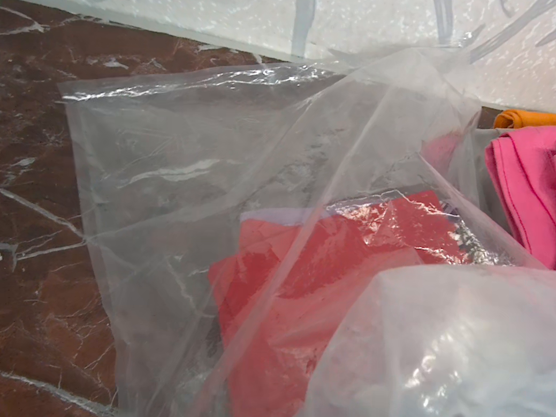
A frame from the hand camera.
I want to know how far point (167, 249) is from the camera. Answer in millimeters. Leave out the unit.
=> 380
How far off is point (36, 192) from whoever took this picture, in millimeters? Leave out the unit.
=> 402
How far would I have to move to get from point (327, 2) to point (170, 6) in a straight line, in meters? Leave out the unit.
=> 0.200
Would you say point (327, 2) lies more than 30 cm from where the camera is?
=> Yes.
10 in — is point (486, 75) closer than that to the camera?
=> No.
